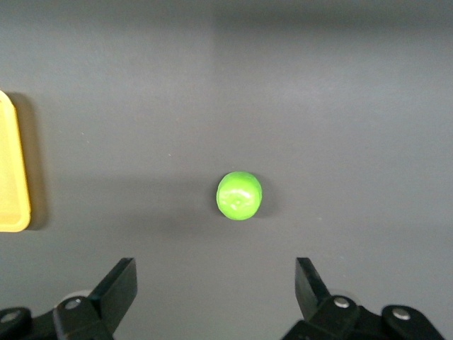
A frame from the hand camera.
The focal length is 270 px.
Query: The apple at (x=240, y=196) — how wide is it in reality?
Result: 2.9 in
